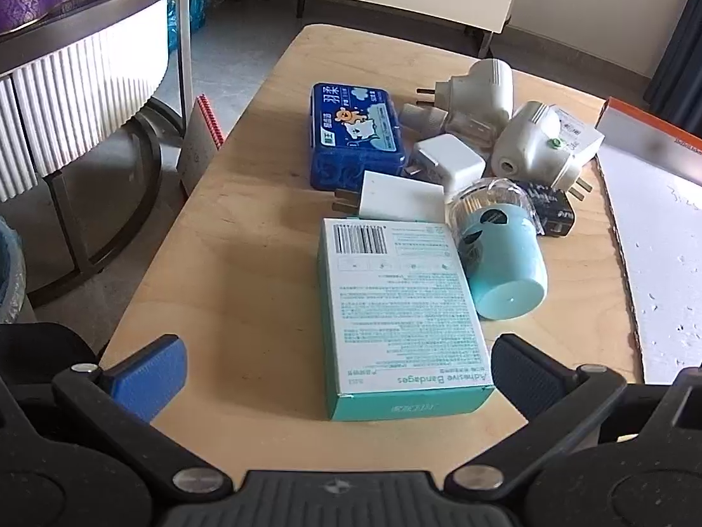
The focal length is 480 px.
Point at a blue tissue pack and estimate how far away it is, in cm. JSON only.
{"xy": [355, 124], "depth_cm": 30.3}
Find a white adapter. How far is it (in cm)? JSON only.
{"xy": [386, 196], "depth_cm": 26.6}
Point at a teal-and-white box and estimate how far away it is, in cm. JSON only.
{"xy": [400, 325], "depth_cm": 20.0}
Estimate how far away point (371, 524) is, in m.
0.05
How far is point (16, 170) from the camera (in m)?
0.43
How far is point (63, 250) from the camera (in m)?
0.66
